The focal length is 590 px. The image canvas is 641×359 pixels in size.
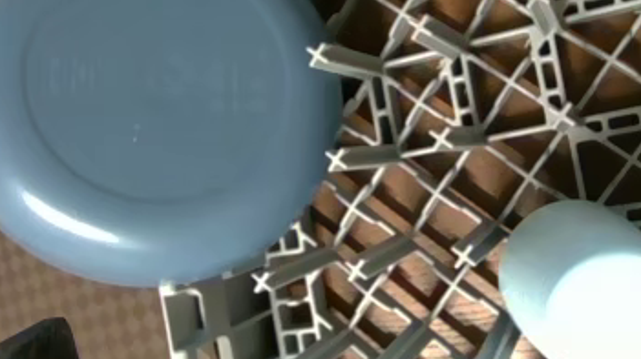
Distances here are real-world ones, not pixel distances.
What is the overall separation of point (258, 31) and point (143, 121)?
2.79 inches

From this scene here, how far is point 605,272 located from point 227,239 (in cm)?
17.8

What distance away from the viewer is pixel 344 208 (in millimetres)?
380

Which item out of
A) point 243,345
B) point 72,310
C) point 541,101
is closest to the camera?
point 541,101

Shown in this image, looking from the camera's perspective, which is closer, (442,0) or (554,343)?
(554,343)

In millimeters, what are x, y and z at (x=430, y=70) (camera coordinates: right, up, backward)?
(66, 65, -346)

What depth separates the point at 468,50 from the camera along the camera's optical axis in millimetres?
329

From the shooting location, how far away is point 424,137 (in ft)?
1.15

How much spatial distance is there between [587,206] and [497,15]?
0.12 m

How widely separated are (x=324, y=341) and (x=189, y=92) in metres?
0.17

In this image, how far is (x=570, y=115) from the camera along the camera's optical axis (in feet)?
0.89

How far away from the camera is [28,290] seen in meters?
0.51

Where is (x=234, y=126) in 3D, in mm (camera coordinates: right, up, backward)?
(-41, 26, -299)

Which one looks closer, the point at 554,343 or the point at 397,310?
the point at 554,343

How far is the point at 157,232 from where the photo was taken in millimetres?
292

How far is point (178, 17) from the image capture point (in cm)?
29.4

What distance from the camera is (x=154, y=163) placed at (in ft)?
0.95

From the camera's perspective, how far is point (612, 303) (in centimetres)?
20.3

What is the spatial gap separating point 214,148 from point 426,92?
0.12 meters

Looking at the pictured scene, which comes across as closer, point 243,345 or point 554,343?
point 554,343

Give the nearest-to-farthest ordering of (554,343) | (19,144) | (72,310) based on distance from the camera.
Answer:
(554,343) → (19,144) → (72,310)

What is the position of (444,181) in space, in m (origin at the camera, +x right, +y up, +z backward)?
(0.073, -0.001, -0.339)

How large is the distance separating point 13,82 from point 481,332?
277mm
